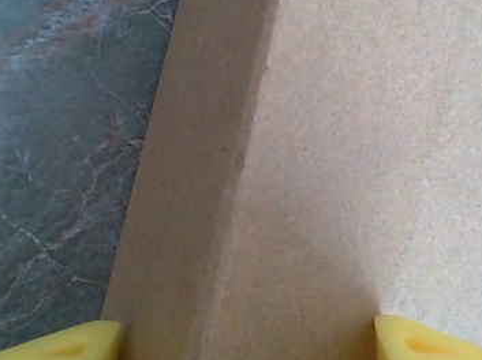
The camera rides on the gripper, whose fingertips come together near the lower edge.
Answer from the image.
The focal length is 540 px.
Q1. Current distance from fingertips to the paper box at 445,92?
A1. 5.9 centimetres

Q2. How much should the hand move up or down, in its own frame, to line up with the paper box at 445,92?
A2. up 3.8 centimetres

